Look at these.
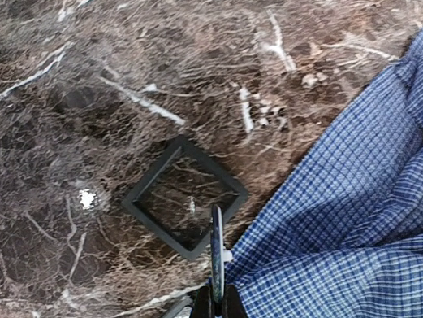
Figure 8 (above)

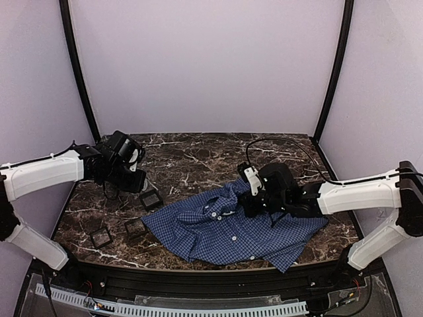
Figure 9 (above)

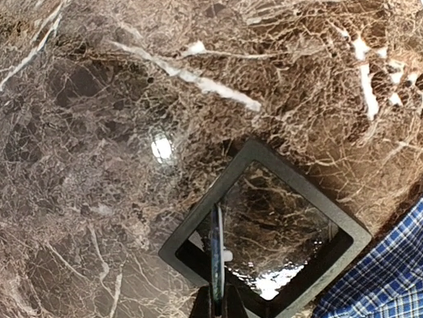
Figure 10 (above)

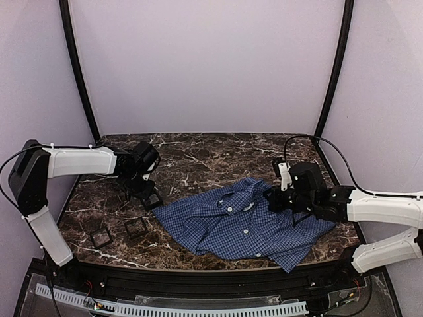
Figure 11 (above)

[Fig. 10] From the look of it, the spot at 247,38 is 4.8 inches from the camera.
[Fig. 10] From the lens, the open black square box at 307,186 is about 4.0 inches away.
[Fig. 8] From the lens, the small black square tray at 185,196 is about 8.5 inches away.
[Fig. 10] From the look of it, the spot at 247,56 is 4.8 inches from the camera.
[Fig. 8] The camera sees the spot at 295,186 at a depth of 8.6 inches.
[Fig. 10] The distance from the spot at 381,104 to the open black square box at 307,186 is 2.3 inches.
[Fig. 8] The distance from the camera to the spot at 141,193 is 7.9 inches.
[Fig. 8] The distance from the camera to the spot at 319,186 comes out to 8.8 inches.
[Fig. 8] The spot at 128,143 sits 8.6 inches from the camera.
